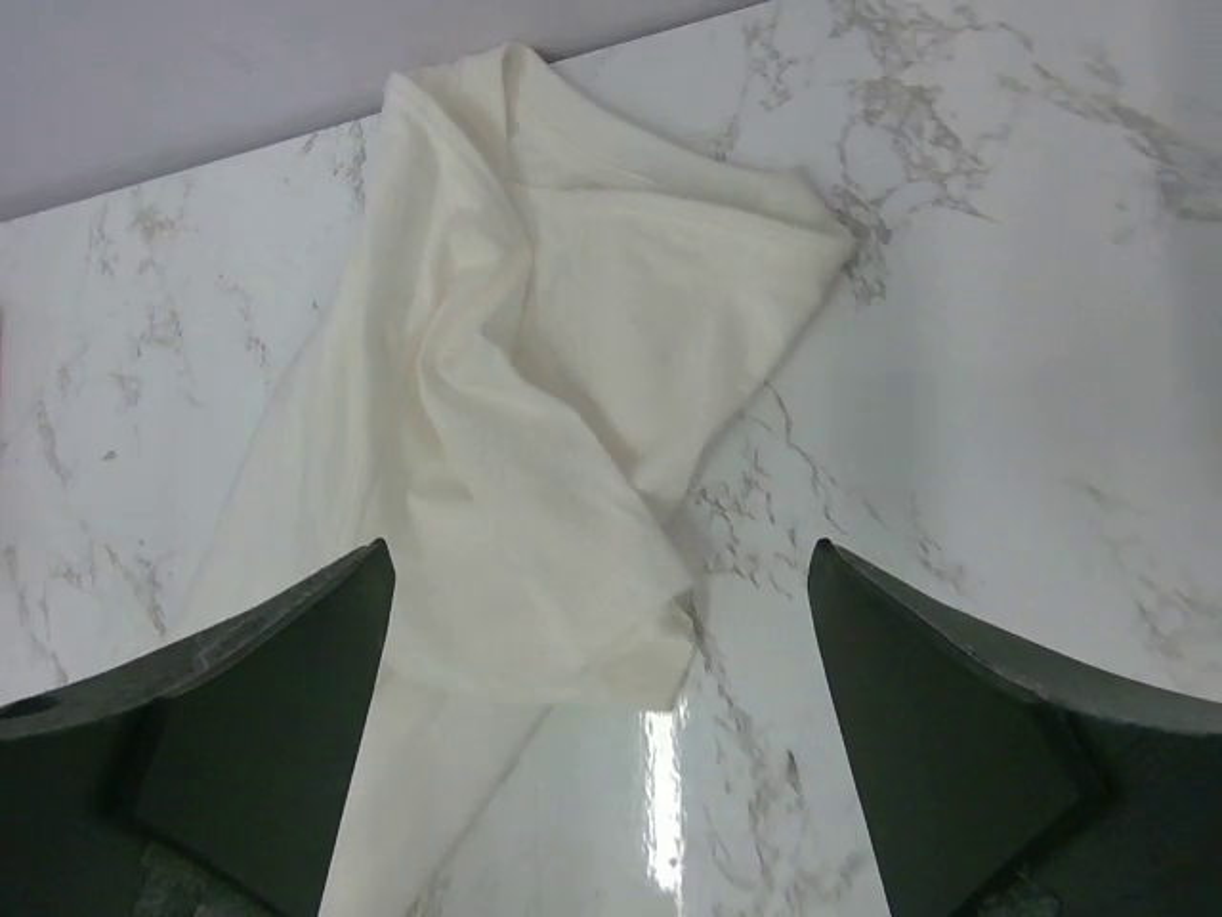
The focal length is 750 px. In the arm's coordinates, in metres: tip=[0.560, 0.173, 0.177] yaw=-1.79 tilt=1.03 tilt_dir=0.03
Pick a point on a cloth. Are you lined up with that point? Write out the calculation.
Cloth: pixel (569, 291)
Going straight down, the gripper lands at: (755, 556)
Gap right in the image ~ -0.081 m
Gap up in the image ~ 0.121 m
Image right, in the arm's axes = (cos(yaw), sin(yaw)) = (cos(-1.79), sin(-1.79)) = (-0.217, -0.976)
Image up, in the arm's axes = (-sin(yaw), cos(yaw)) = (0.976, -0.217)
Move = gap right * image right + gap up * image up = -0.081 * (-0.217, -0.976) + 0.121 * (0.976, -0.217) = (0.136, 0.053) m
Target = tip + move = (0.560, 0.173) + (0.136, 0.053) = (0.696, 0.226) m
Length of the move = sqrt(0.136**2 + 0.053**2) = 0.146 m
Lined up (within 0.02 m)? 0.146 >= 0.02, so no
